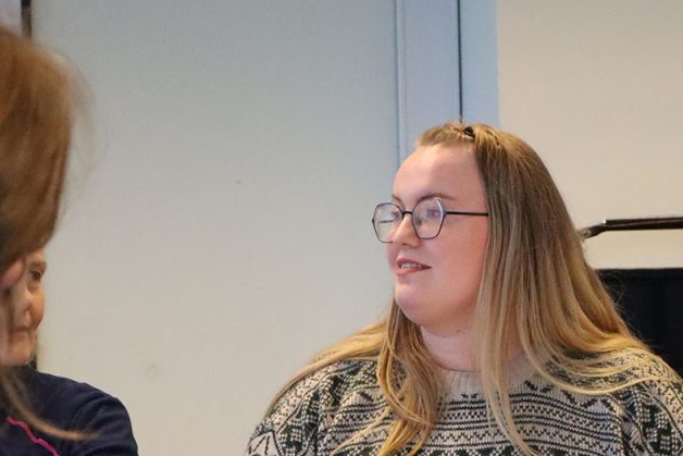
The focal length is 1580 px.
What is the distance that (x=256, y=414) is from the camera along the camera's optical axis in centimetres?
419

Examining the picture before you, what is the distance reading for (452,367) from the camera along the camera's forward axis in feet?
8.00

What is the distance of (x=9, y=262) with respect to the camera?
103cm

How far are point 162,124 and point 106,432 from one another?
2117mm

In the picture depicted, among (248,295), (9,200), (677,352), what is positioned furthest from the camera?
(248,295)

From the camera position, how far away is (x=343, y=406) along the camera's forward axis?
2409 millimetres

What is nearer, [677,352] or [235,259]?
[677,352]

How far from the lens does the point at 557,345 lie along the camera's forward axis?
7.99 feet

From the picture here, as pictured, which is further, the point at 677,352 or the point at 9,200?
the point at 677,352

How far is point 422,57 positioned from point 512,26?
0.75 meters

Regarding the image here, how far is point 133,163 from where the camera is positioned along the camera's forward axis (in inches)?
167

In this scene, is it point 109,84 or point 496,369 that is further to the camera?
point 109,84

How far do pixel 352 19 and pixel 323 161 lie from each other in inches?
15.3

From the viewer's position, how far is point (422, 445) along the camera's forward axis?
2.34 metres

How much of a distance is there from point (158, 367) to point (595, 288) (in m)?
1.90

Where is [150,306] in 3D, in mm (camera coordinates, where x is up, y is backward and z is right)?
(-208, -4210, -504)

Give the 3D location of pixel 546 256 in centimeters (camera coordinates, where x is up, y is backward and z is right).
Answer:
(-4, -247, 32)

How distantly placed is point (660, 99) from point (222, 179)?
1266 millimetres

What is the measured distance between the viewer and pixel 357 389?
2.44 meters

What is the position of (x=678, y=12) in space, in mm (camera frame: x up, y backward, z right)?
(480, -3525, 751)

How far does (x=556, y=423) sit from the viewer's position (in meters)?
2.32

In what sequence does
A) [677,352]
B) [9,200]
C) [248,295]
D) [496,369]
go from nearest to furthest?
[9,200] → [496,369] → [677,352] → [248,295]

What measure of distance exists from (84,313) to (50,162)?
3.20 meters
